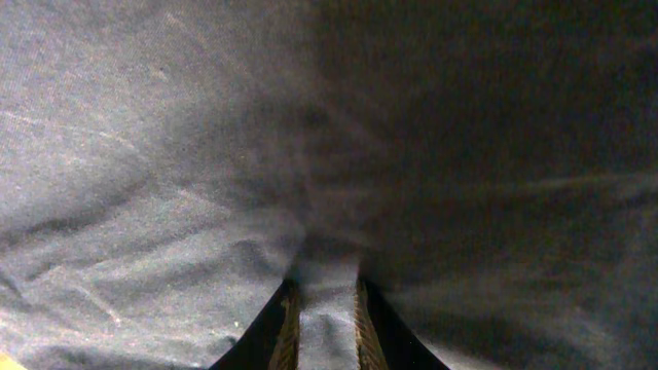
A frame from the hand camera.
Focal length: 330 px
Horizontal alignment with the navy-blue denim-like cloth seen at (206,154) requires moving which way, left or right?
left
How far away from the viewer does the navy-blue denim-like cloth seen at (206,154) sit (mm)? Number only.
86
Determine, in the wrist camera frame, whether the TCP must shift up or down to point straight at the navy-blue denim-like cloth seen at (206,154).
up
